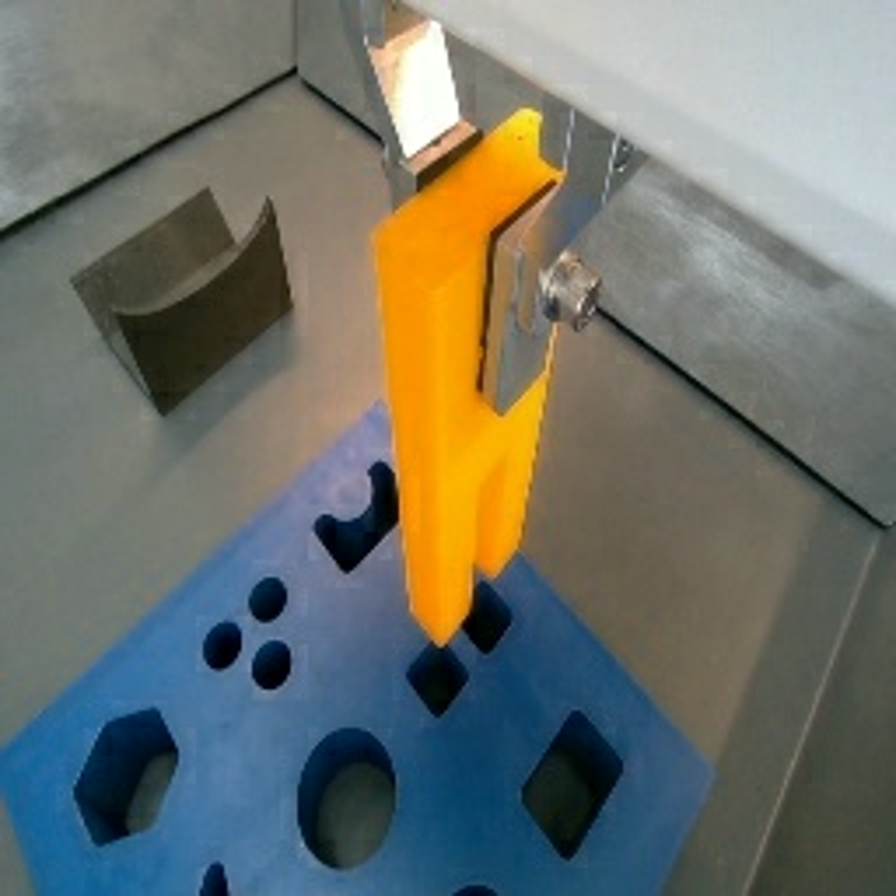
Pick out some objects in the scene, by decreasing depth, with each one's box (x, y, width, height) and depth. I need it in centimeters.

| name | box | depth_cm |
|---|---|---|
| dark grey curved block | [74, 189, 216, 224] | 35.9 |
| blue board with holes | [0, 410, 710, 486] | 25.0 |

